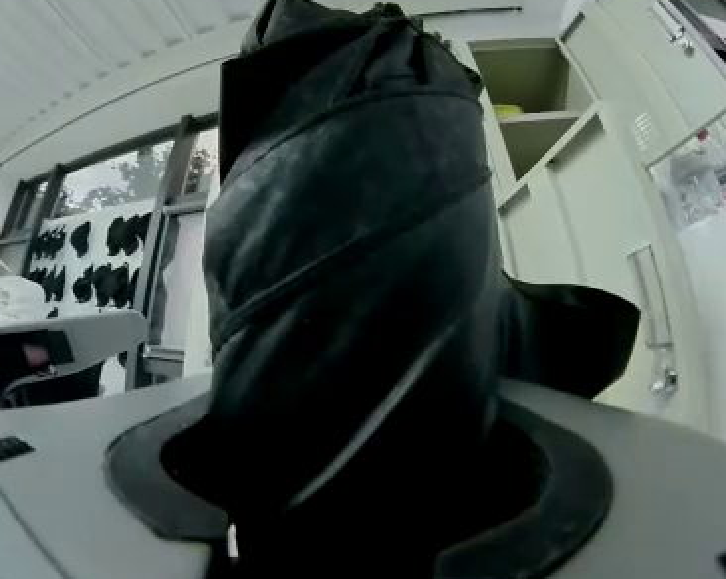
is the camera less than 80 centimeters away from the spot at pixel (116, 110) no
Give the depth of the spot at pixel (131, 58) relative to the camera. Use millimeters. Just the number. 1350
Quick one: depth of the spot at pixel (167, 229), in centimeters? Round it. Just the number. 151
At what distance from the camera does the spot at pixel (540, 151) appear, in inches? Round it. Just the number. 25
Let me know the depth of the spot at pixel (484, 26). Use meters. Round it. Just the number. 1.08
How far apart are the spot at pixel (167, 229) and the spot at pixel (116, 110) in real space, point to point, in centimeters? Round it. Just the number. 115
